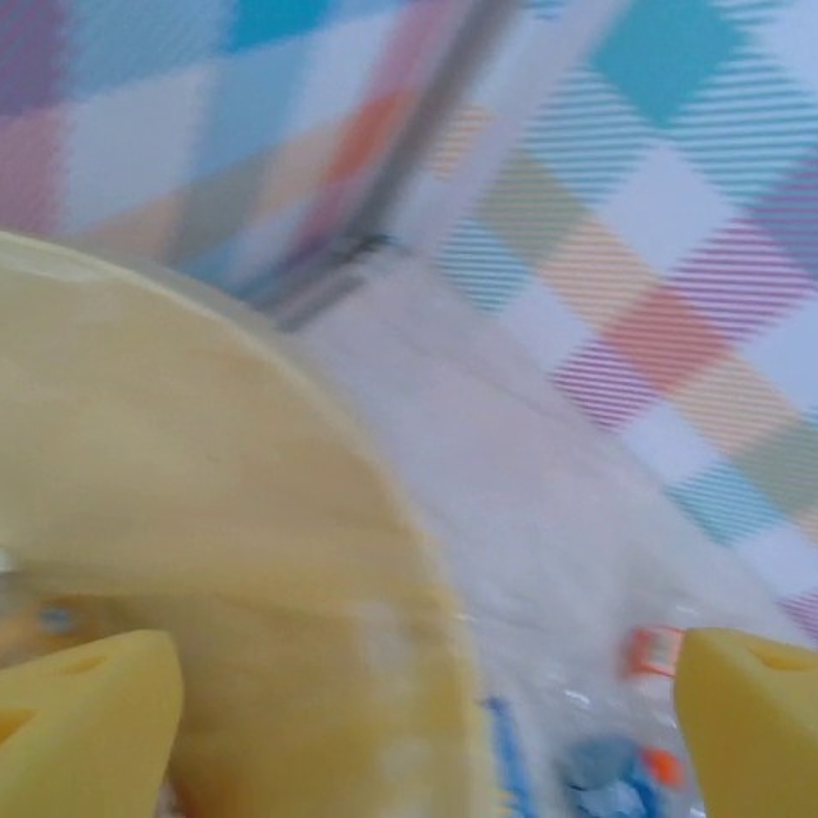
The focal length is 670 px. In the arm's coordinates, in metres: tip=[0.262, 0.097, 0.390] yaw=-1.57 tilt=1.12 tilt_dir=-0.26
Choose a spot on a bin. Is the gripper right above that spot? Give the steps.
Bin: at (96, 418)
Spot straight below the gripper: (101, 814)
Error right in the picture ≈ -0.055 m
Error up in the picture ≈ 0.111 m
Picture right, in the arm's axes = (cos(yaw), sin(yaw)) = (cos(-1.57), sin(-1.57)) = (0.001, -1.000)
Picture up, in the arm's axes = (-sin(yaw), cos(yaw)) = (1.000, 0.001)
Move = error right × picture right + error up × picture up = -0.055 × (0.001, -1.000) + 0.111 × (1.000, 0.001) = (0.111, 0.055) m
Target = tip + move = (0.262, 0.097) + (0.111, 0.055) = (0.373, 0.152) m
Distance to move = √(0.111² + 0.055²) = 0.124 m
Lined up (within 0.02 m)? 0.124 ≥ 0.02, so no
